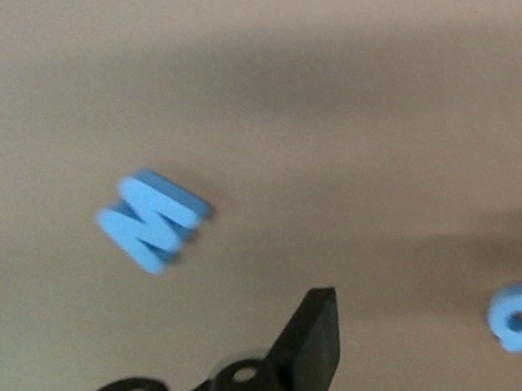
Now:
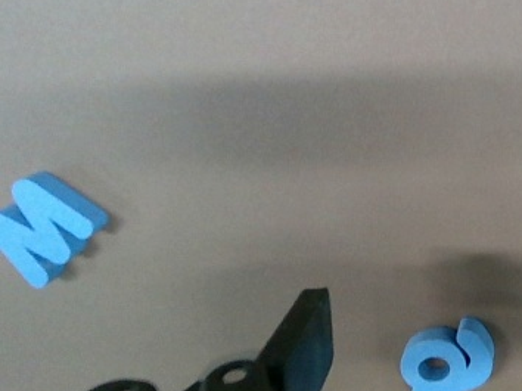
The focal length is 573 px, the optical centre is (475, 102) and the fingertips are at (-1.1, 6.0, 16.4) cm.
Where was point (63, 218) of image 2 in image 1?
[167, 210]
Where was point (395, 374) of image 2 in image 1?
[485, 327]
